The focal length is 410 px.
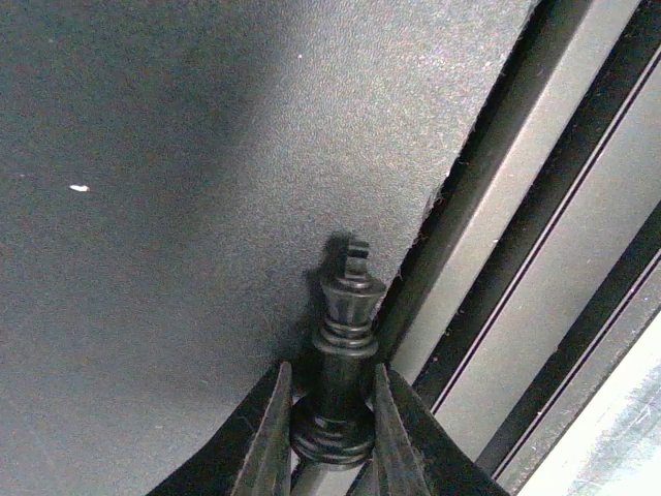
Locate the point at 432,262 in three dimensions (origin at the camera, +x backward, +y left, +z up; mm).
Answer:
(-86, -21, -3)

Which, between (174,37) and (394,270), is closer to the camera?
(174,37)

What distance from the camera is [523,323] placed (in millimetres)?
93

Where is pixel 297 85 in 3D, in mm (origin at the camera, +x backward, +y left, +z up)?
(-72, 6, 29)

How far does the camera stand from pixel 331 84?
0.07 metres

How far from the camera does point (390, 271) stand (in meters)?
0.09

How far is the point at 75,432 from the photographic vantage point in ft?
0.31

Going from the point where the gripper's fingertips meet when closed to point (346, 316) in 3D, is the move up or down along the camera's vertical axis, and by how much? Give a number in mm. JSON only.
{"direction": "up", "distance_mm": 20}

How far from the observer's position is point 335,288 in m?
0.08

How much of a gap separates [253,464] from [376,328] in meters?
0.04

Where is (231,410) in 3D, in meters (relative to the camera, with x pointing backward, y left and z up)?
(-0.097, 0.024, -0.038)

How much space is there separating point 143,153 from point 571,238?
0.287 ft

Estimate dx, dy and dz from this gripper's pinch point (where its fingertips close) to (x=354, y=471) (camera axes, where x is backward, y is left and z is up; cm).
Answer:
(-0.8, -0.5, -2.4)

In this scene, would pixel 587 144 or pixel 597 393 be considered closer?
pixel 587 144

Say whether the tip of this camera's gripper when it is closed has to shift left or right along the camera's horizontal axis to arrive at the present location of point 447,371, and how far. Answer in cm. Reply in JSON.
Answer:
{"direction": "right", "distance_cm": 2.7}

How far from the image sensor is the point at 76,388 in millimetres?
90

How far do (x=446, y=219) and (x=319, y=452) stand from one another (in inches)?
2.17

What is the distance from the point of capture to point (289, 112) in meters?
0.07

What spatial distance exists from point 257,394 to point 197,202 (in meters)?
0.04

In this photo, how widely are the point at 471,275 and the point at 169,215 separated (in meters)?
0.06

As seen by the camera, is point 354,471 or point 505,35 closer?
point 505,35

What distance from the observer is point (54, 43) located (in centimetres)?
6.5

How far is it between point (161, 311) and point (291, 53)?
57 millimetres

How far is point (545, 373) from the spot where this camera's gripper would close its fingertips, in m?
0.05

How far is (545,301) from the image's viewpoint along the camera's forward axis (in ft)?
0.30
